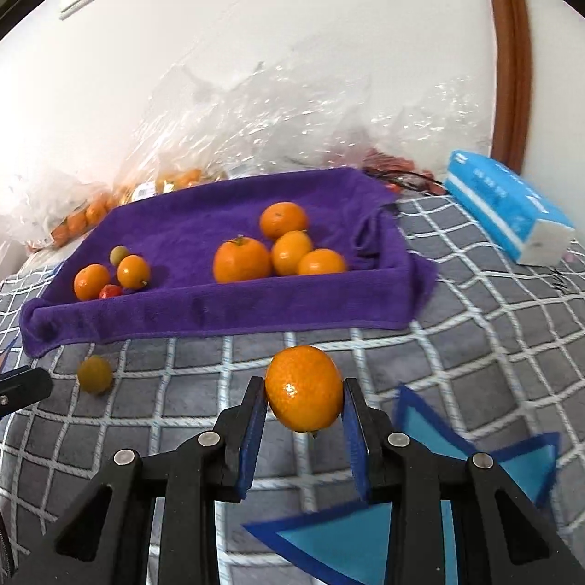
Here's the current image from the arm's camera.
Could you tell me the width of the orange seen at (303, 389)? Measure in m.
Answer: It measures about 0.030 metres.
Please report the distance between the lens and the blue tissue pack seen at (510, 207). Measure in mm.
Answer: Somewhere near 202 millimetres.
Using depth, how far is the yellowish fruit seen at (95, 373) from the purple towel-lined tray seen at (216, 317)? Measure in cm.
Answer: Approximately 9.5 centimetres.
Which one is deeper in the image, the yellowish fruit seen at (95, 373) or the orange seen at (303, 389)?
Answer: Farther: the yellowish fruit
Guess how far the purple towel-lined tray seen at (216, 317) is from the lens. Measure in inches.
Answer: It's roughly 7.1 inches from the lens.
